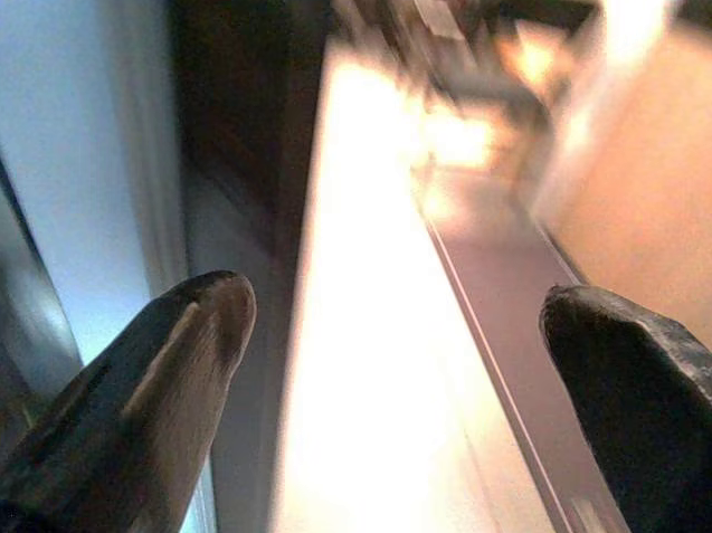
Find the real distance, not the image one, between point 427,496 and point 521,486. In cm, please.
18.7 centimetres
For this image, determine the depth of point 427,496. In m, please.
0.842 metres
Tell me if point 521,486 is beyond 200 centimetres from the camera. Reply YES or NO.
NO
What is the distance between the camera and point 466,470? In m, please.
0.873 metres
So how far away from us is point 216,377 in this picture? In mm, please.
82 millimetres
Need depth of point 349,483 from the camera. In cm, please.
83.7 centimetres
